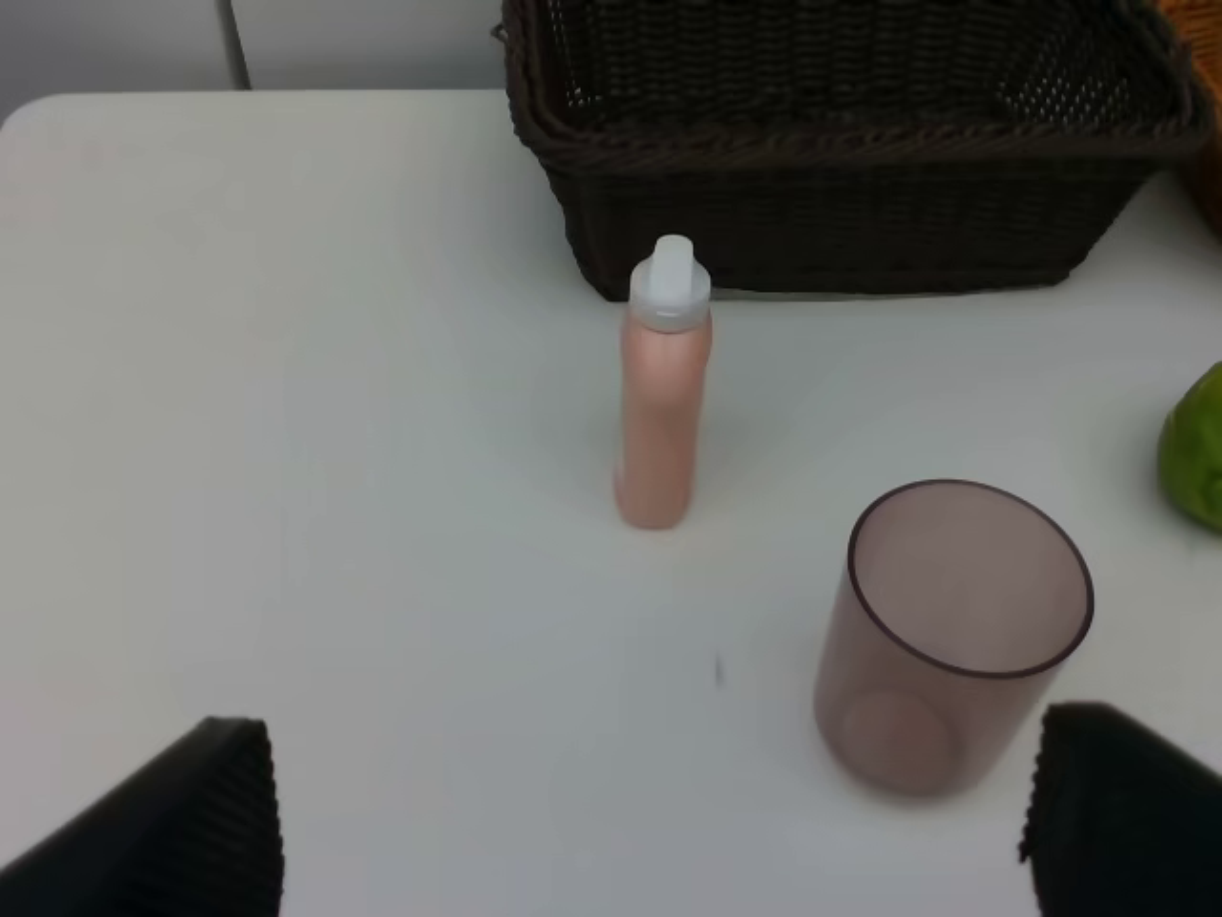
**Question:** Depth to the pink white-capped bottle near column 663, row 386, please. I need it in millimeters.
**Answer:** 410 mm

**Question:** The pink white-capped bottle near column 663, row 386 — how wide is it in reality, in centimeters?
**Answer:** 3.0 cm

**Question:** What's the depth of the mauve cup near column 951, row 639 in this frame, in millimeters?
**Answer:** 401 mm

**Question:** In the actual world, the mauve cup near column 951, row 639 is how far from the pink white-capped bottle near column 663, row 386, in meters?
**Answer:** 0.132 m

